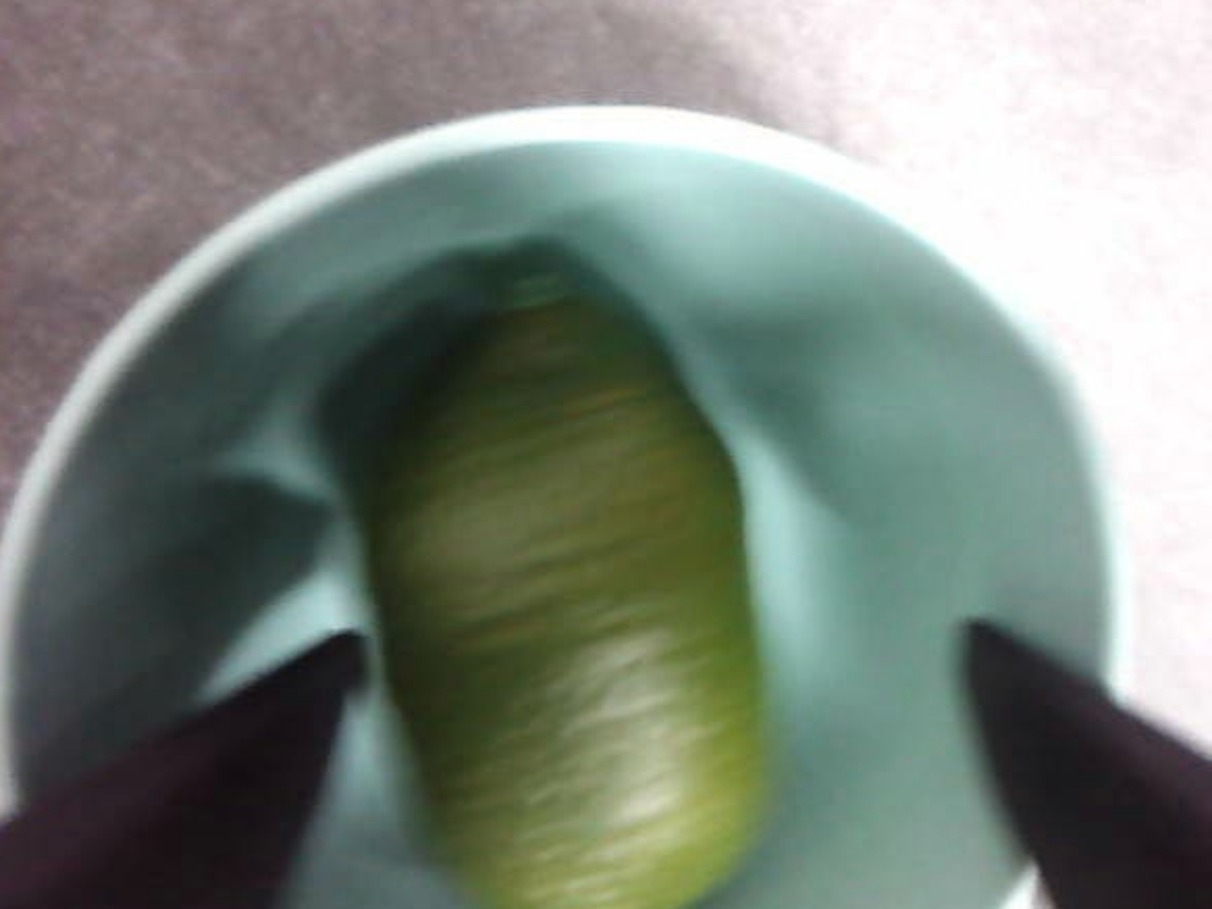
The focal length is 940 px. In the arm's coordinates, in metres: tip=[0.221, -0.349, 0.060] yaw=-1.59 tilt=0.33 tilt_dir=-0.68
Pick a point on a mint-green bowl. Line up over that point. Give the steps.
Mint-green bowl: at (899, 423)
Where the gripper would land: (669, 650)
Gap right in the image ≈ 0.035 m
Gap up in the image ≈ 0.029 m
Image right, in the arm's axes = (cos(yaw), sin(yaw)) = (cos(-1.59), sin(-1.59)) = (-0.019, -1.000)
Image up, in the arm's axes = (-sin(yaw), cos(yaw)) = (1.000, -0.019)
Move = gap right × image right + gap up × image up = 0.035 × (-0.019, -1.000) + 0.029 × (1.000, -0.019) = (0.028, -0.036) m
New position = tip + move = (0.221, -0.349) + (0.028, -0.036) = (0.249, -0.385) m
Length of the move = √(0.028² + (-0.036)²) = 0.046 m
Lined up before moving (within 0.02 m)? 0.046 ≥ 0.02, so no
